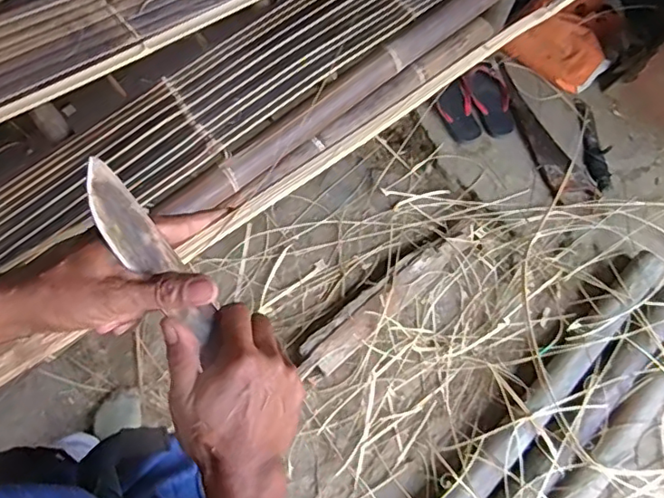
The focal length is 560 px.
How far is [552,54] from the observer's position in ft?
4.857

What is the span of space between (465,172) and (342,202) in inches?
12.89

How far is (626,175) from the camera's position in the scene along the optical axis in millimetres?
1419

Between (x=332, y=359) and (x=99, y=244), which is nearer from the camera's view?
(x=99, y=244)

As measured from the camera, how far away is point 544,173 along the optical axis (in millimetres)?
1428

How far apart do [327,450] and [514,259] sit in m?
0.626

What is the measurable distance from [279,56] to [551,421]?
96.6cm

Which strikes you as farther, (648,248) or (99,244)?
(648,248)

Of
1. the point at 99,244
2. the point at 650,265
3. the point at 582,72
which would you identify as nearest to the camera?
the point at 99,244

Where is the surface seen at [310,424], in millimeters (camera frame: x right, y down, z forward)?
(-48, 389, 1276)

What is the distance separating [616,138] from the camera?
1451mm

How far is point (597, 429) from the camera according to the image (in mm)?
1190

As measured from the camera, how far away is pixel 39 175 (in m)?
1.123

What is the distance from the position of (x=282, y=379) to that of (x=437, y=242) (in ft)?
3.229

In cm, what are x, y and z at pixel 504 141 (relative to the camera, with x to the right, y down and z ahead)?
(45.1, -28.2, 146.7)

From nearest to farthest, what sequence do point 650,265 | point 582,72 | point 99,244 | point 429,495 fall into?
point 99,244
point 429,495
point 650,265
point 582,72

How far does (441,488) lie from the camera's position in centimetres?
118.2

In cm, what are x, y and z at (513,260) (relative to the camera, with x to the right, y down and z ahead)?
(44.0, 2.6, 137.3)

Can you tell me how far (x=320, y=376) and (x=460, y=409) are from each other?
32.3cm

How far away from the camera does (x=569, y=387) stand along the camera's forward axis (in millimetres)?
1221

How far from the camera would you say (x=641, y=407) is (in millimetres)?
1208

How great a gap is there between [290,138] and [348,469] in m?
0.719
